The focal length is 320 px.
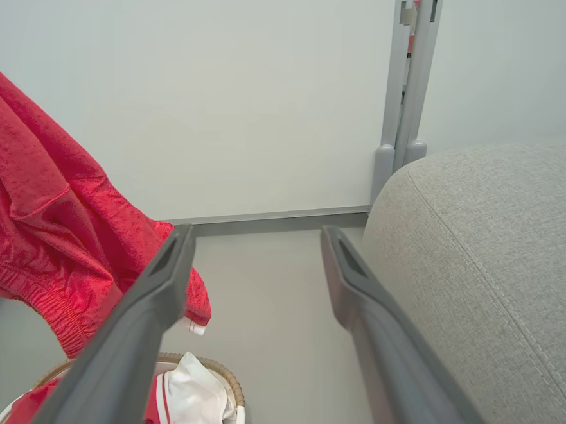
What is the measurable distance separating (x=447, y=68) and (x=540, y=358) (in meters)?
0.570

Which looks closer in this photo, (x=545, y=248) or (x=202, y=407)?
(x=545, y=248)

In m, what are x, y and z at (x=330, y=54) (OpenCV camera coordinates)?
(0.089, -0.297, 0.602)

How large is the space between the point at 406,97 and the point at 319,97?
175 millimetres

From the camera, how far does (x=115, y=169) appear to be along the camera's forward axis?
0.708 metres

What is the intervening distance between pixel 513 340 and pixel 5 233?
0.363 metres

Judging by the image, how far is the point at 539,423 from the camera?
20.8cm

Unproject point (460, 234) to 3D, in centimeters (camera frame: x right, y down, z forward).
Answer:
(17.1, 2.2, 32.5)

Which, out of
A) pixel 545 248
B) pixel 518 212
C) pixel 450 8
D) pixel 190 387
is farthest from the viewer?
pixel 450 8

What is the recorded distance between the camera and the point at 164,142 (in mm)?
679

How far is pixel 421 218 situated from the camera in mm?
373

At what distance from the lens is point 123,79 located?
1.957 feet

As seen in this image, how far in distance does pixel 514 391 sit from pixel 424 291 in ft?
0.368

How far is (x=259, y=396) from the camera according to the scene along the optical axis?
51.6 centimetres

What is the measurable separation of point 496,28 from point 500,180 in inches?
16.22

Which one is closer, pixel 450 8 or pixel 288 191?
pixel 450 8

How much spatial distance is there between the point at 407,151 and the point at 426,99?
0.362ft

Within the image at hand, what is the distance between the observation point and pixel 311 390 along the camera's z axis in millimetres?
523

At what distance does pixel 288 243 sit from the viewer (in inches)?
31.96

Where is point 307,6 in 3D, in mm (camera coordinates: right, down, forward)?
(43, -362, 555)

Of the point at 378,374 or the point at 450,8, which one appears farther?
the point at 450,8

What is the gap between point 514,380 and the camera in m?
0.230

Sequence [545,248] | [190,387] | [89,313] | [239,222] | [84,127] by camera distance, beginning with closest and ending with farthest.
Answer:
[89,313], [545,248], [190,387], [84,127], [239,222]
